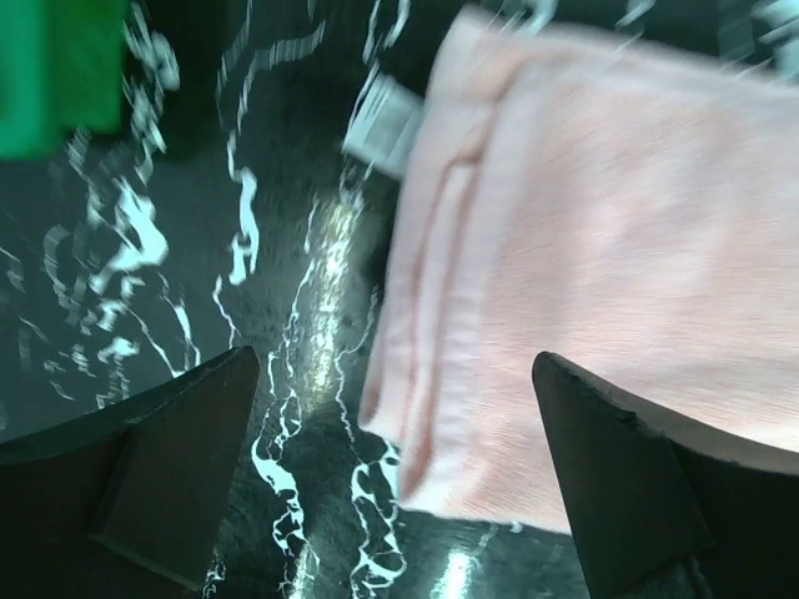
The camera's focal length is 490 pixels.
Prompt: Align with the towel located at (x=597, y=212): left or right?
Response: right

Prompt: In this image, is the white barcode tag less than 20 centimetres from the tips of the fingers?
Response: yep

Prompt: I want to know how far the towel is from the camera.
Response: 18.5 centimetres

